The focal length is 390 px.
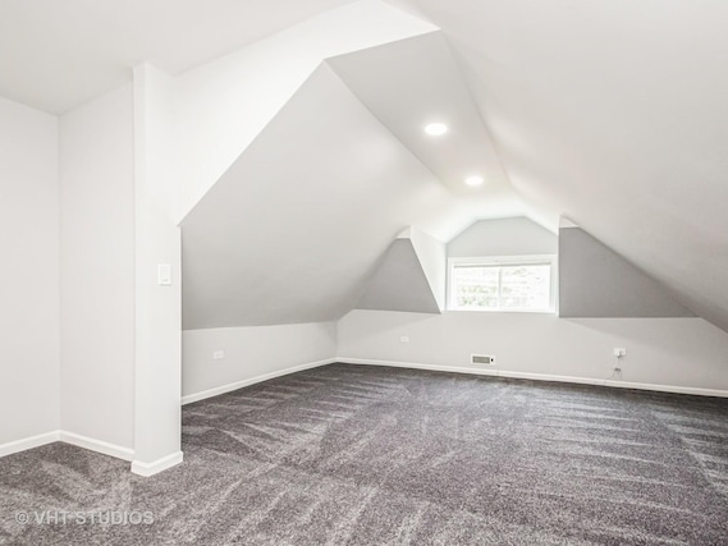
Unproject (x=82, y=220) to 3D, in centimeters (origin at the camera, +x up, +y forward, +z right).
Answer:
(39, 297, -207)

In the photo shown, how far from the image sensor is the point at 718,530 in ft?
6.17

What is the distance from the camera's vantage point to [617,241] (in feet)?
12.1

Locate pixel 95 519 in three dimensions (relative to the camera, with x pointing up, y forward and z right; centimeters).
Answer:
(-126, 205, -136)

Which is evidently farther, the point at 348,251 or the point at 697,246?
the point at 348,251

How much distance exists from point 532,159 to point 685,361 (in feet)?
12.4

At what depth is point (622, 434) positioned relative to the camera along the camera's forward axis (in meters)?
3.25

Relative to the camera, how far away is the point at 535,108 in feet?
6.58

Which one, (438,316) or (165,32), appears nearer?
(165,32)

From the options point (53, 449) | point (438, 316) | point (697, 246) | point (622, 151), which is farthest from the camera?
point (438, 316)

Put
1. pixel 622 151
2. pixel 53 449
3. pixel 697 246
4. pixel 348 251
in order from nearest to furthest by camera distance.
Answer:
pixel 622 151
pixel 697 246
pixel 53 449
pixel 348 251

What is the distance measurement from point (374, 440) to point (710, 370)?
438cm

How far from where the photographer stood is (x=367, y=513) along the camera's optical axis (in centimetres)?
206

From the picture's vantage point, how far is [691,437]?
315cm

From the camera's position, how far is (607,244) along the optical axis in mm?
4286

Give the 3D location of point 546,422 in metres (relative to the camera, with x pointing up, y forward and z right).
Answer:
(-1.39, 3.55, 1.71)

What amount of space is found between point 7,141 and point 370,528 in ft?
11.5

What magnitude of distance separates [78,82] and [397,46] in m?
2.16

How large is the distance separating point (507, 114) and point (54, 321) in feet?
11.8

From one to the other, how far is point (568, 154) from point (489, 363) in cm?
398

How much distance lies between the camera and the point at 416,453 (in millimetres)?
2850

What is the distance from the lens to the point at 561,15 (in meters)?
1.23

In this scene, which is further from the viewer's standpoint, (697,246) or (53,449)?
(53,449)
